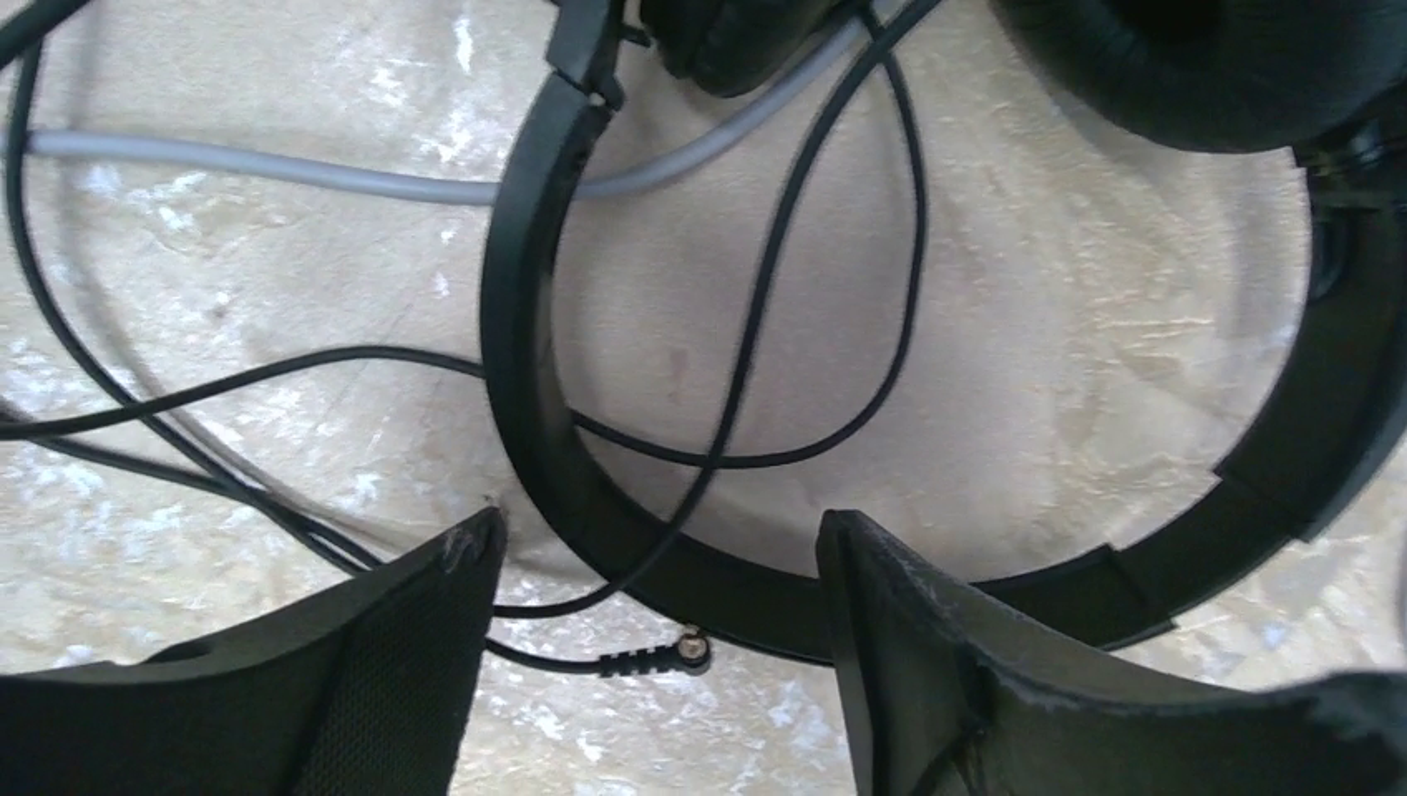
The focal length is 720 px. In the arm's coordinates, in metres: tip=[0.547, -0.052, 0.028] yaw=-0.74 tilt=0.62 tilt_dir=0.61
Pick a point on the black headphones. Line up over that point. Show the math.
Black headphones: at (1253, 75)
Spot straight below the gripper: (675, 519)
Error right in the image: about 0.080 m
Error up in the image: about 0.081 m
Image right, in the arm's axes = (cos(yaw), sin(yaw)) = (cos(-0.74), sin(-0.74)) = (0.738, -0.674)
Image up, in the arm's axes = (-sin(yaw), cos(yaw)) = (0.674, 0.738)
Move = error right * image right + error up * image up = 0.080 * (0.738, -0.674) + 0.081 * (0.674, 0.738) = (0.114, 0.006) m
Goal = tip + move = (0.547, -0.052) + (0.114, 0.006) = (0.661, -0.046) m
Distance to move = sqrt(0.114^2 + 0.006^2) = 0.114 m
Lined up before the move (within 0.02 m)? 0.114 >= 0.02, so no
